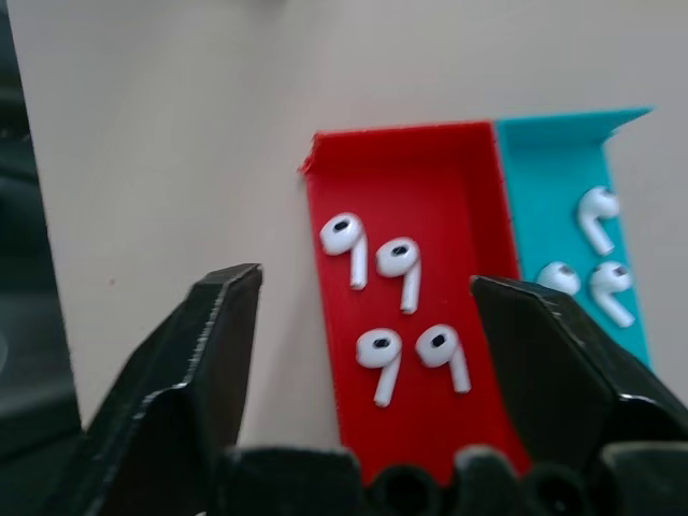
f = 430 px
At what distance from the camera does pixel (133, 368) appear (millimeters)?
62 mm
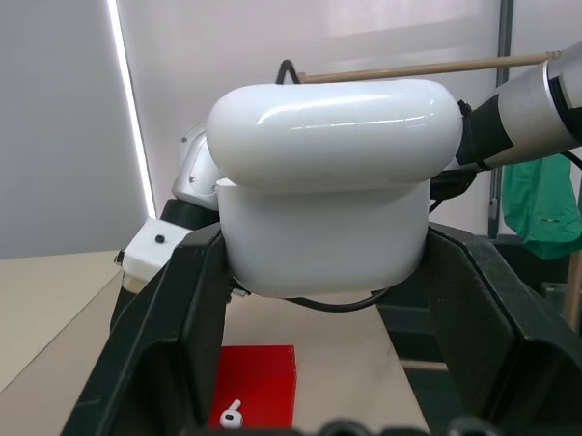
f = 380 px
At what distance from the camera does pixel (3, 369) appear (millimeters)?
387 mm
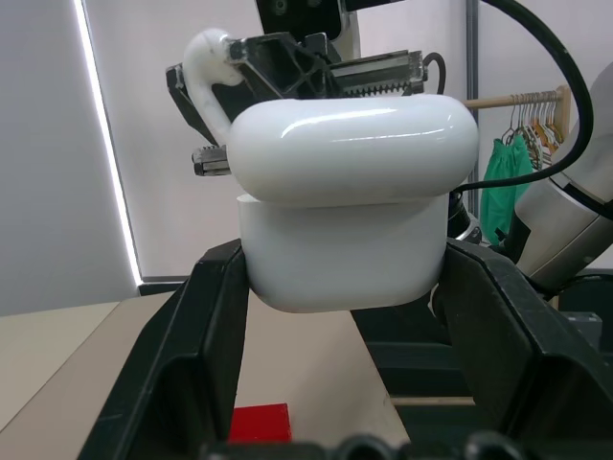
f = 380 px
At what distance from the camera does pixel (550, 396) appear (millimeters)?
61 mm
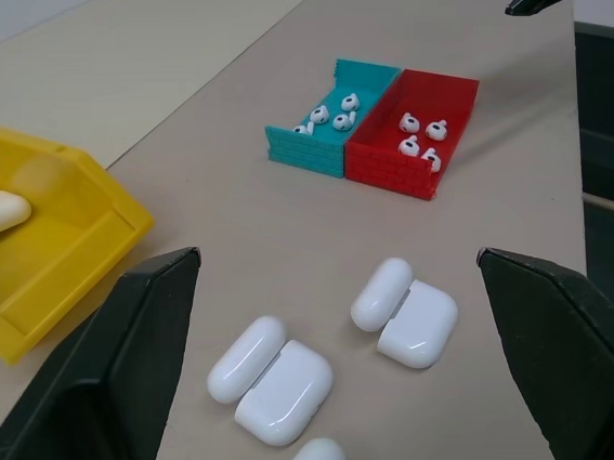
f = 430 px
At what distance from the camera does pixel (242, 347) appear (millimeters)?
201 mm
